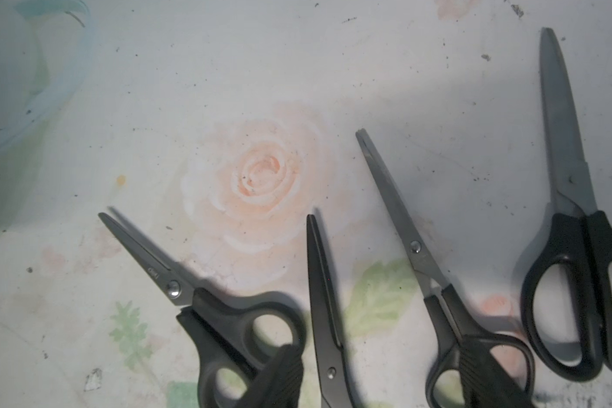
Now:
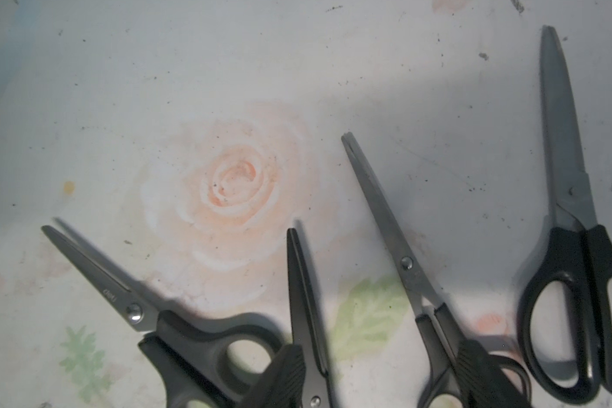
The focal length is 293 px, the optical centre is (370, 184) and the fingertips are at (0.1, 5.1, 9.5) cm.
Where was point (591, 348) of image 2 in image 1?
[593, 328]
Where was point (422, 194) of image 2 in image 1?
[430, 184]
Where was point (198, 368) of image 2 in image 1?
[228, 339]
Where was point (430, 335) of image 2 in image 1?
[437, 314]
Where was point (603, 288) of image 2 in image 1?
[605, 272]
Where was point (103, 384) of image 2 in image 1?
[145, 353]
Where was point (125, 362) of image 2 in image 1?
[164, 334]
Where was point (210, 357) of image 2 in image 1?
[238, 329]
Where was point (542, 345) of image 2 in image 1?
[546, 326]
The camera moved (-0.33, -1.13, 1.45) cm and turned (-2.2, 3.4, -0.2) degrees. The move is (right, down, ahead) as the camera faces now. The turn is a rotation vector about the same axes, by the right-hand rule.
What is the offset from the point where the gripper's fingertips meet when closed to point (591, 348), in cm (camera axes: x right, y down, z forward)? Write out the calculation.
Match in image 1: (593, 328)
Lens distortion: small
With the camera's turn undone = (593, 328) rotated by (2.2, -3.4, 0.2) degrees = (563, 309)
Shift in y = 309 - 348 = -39 px
Pixels from centre = 309 - 184 = 125 px
Depth = (focal length * move down - pixels from centre * move ahead) / shift = (293 * (-1.13) - 125 * 1.45) / (-39) = (-331.09 - 181.25) / (-39) = -512.34 / (-39) = 13.1 cm
Right of the camera ~ 9.9 cm
Down from the camera ~ 6.9 cm
Offset = (right, down, depth) - fingertips = (9.9, 6.9, 13.1) - (0.1, 5.1, 9.5) = (9.8, 1.8, 3.6) cm
Between the fingers? no
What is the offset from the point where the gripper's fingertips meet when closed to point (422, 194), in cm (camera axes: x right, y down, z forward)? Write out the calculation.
Match in image 1: (430, 184)
Lens distortion: small
With the camera's turn undone = (430, 184) rotated by (2.2, -3.4, 0.2) degrees = (412, 173)
Shift in y = 173 - 194 = -21 px
Pixels from centre = 173 - 184 = -11 px
Depth = (focal length * move down - pixels from centre * move ahead) / shift = (293 * (-1.13) - (-11) * 1.45) / (-21) = (-331.09 - (-15.95)) / (-21) = -315.14 / (-21) = 15.0 cm
Right of the camera = (x - centre x) * depth / focal length = (422 - 370) * 15.0 / 293 = 2.7 cm
Down from the camera = (y - centre y) * depth / focal length = (194 - 184) * 15.0 / 293 = 0.5 cm
Offset = (right, down, depth) - fingertips = (2.7, 0.5, 15.0) - (0.1, 5.1, 9.5) = (2.6, -4.6, 5.5) cm
Between the fingers? no
